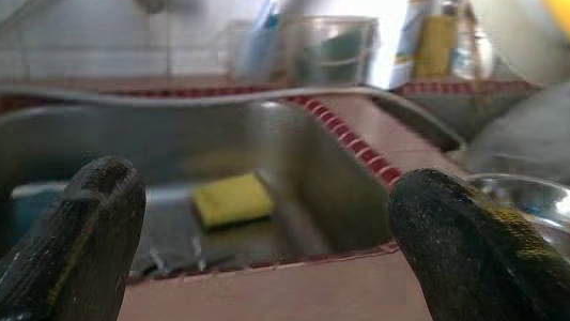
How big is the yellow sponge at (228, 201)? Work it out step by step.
True span ≈ 9.7 cm
Edges: (197, 209), (267, 192)
Span in pixels = √((267 - 197)² + (209 - 192)²) = 72 px
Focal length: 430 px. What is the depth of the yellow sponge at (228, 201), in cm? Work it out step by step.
Distance from the camera = focal length · true span / span in pixels = 430 · 9.7 / 72 = 57.9 cm
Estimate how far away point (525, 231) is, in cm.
6.8
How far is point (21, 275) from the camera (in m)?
0.061
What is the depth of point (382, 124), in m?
0.498
